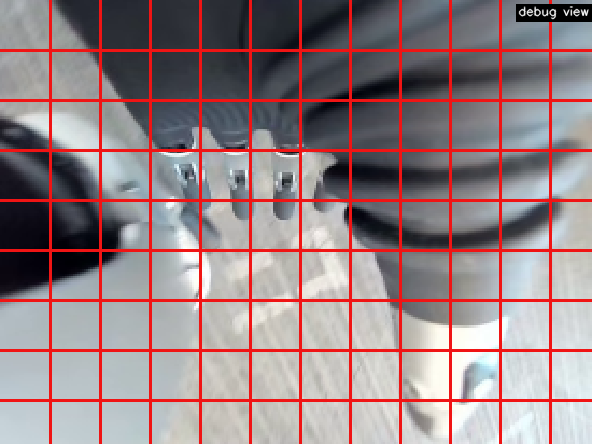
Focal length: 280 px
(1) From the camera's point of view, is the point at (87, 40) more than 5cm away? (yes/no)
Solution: yes
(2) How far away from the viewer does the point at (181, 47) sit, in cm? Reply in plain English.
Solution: 6.7cm from the camera.
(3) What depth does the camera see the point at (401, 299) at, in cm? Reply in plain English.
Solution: Close to 8.8cm.
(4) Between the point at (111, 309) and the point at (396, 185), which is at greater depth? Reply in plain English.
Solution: The point at (111, 309) is deeper.
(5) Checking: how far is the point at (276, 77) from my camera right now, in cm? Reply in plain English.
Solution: 6.3cm, roughly.
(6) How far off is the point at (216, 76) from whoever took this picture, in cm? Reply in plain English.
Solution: Its depth is about 7.2cm.
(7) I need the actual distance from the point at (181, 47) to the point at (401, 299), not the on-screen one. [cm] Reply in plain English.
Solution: ~9.1cm
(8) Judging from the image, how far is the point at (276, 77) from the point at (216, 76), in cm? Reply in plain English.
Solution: About 1.9cm apart.
